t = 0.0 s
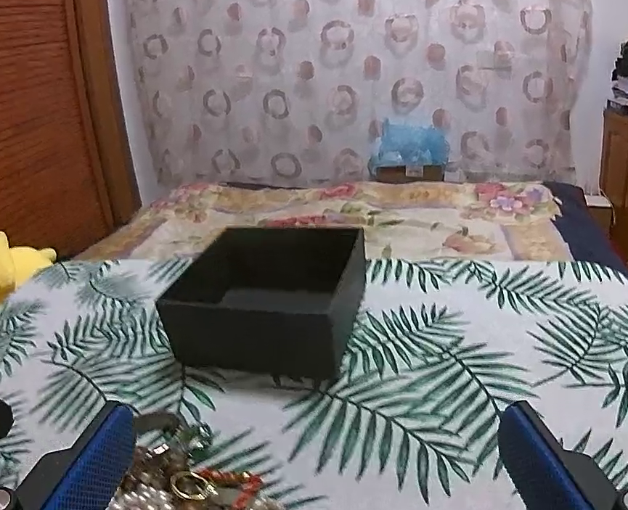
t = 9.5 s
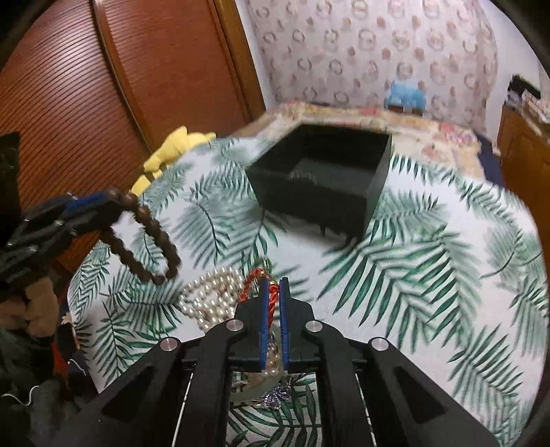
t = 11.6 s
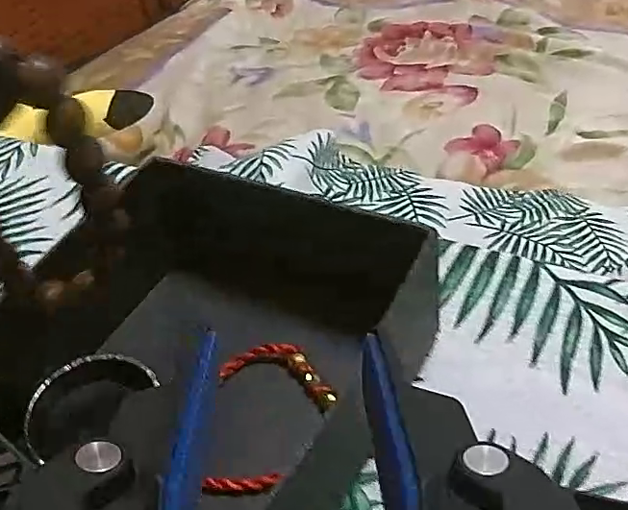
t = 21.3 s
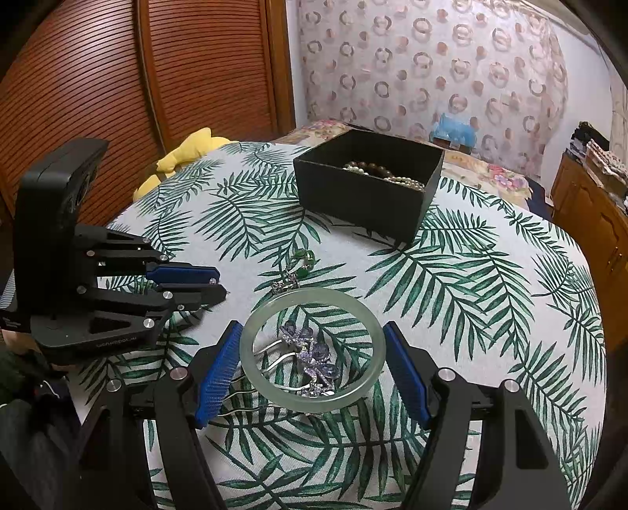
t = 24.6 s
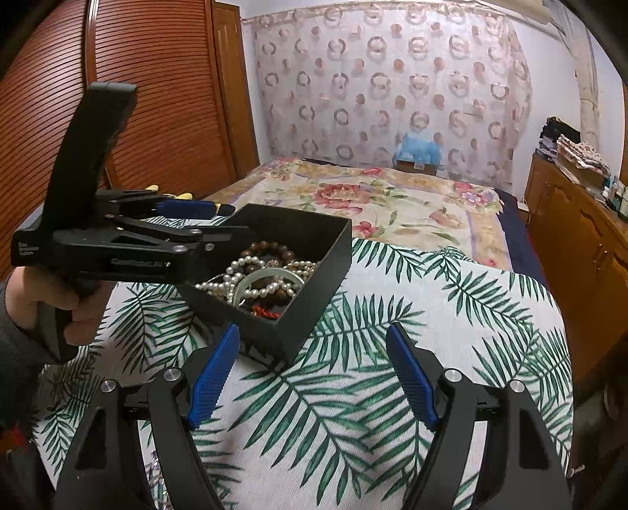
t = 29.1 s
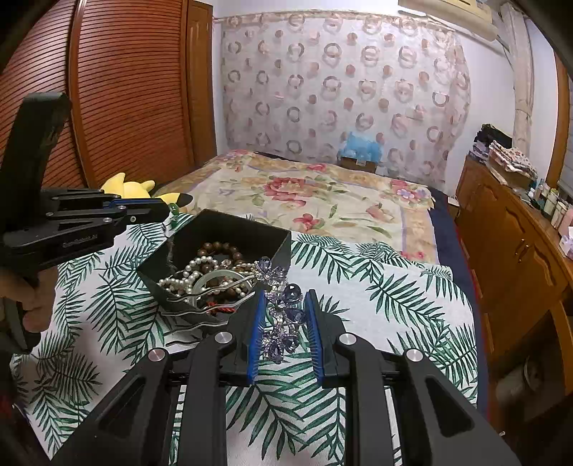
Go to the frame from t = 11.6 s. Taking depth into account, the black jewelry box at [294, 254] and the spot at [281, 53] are 0.93 m apart.
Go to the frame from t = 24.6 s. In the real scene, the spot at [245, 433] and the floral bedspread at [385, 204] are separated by 0.97 m, point to point.
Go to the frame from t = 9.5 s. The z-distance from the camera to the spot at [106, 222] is 0.11 m.
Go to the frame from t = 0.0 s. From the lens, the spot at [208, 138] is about 2.28 m away.
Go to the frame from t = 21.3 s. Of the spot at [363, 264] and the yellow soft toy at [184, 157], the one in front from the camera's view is the spot at [363, 264].
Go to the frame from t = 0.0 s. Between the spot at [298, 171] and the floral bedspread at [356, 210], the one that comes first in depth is the floral bedspread at [356, 210].
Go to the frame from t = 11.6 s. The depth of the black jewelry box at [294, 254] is 0.23 m.
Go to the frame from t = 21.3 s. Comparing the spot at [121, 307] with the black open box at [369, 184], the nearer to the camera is the spot at [121, 307].
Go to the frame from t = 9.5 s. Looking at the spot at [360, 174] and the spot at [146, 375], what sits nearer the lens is the spot at [146, 375].
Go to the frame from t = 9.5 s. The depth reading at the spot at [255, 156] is 0.35 m.
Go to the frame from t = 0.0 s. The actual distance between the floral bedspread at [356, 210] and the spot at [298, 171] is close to 0.97 m.
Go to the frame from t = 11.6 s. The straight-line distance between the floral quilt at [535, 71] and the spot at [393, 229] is 0.84 m.
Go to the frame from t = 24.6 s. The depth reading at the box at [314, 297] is 0.18 m.
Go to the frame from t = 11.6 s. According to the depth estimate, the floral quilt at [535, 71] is 0.90 m from the camera.
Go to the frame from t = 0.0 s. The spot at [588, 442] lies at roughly 0.21 m from the camera.
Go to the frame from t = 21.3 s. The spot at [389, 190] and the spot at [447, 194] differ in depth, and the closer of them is the spot at [389, 190].
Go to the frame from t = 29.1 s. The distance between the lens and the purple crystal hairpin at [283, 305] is 0.12 m.
